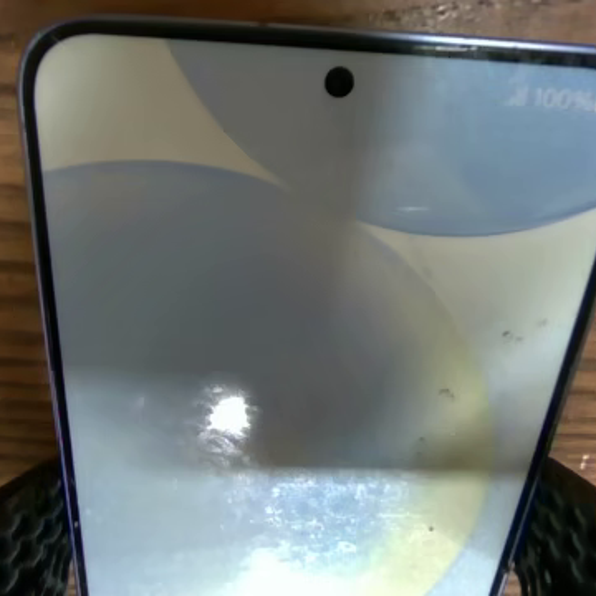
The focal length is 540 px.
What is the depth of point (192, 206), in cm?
6.9
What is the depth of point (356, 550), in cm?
9.2
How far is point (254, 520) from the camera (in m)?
0.09
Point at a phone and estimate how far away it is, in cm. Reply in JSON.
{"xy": [330, 199], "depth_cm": 6.8}
